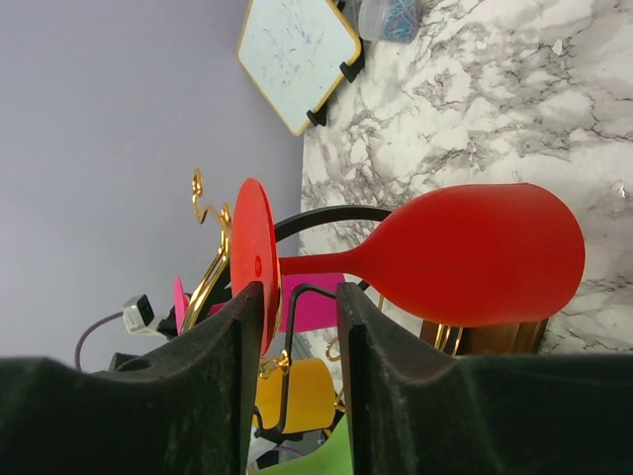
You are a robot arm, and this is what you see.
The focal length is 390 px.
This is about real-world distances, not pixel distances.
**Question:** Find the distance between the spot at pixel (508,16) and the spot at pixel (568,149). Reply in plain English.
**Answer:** I'd say 13.9 cm.

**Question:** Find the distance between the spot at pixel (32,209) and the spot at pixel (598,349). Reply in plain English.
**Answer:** I'd say 89.1 cm.

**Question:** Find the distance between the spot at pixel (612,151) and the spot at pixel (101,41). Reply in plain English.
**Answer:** I'd say 81.1 cm.

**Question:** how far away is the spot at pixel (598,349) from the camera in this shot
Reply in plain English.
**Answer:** I'd estimate 28.2 cm.

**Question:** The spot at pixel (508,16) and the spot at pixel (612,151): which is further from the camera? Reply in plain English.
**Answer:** The spot at pixel (508,16) is the more distant one.

